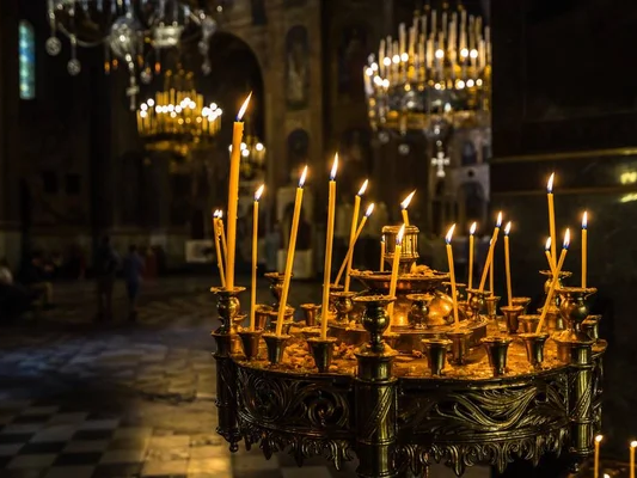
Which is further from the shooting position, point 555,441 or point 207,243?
point 207,243

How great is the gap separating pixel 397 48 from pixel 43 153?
15.2 metres

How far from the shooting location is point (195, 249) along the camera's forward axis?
26.0 m

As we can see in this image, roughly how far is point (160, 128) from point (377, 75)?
18.3ft

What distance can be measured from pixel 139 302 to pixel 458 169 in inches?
521

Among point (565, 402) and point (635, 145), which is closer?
point (565, 402)

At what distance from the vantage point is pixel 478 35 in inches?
549

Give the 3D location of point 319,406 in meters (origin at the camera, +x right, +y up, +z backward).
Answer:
(0.00, -0.37, -1.61)

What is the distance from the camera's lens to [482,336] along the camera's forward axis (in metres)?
1.91

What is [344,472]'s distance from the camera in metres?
4.79

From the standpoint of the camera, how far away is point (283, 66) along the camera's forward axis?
900 inches

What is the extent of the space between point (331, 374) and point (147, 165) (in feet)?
81.1

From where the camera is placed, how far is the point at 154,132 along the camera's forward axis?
1743 cm

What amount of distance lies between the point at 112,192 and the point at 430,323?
79.2 ft

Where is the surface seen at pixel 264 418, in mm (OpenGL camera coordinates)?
(-123, -412, -1676)

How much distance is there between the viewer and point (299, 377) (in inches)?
62.7

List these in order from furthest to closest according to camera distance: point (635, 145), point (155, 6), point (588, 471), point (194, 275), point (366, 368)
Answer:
point (194, 275) → point (155, 6) → point (635, 145) → point (588, 471) → point (366, 368)

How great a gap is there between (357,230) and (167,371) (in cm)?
714

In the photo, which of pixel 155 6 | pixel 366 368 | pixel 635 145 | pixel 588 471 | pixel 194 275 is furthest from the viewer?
pixel 194 275

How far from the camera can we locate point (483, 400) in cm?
156

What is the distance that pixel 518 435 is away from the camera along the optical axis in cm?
161

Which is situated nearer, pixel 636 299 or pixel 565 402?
pixel 565 402

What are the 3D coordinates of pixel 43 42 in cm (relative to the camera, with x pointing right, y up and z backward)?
(-937, 670, -2489)
